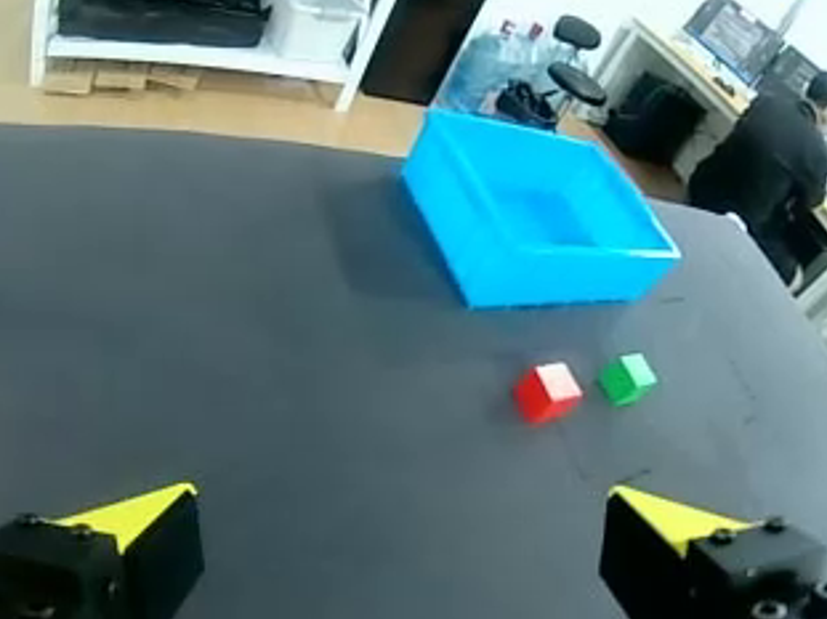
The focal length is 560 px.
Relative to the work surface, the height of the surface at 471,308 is 0cm.
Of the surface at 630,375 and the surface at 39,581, the surface at 39,581 is higher.
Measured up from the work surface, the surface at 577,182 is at 3cm.
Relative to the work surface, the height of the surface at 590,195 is 3cm.
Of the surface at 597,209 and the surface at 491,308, the surface at 491,308 is lower.
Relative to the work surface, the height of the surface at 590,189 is 4cm.
